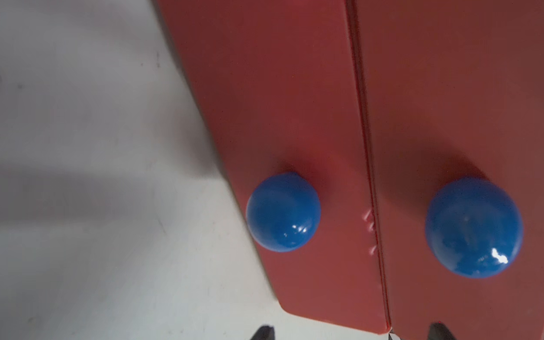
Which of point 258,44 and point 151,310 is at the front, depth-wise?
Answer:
Point 258,44.
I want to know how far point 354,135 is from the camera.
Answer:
10.5 cm.
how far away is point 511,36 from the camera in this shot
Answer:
6.7 cm.
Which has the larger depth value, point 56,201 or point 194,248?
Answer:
Point 194,248.
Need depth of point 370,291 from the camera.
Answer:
14.6 cm.
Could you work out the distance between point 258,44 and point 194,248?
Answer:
9.0 cm.
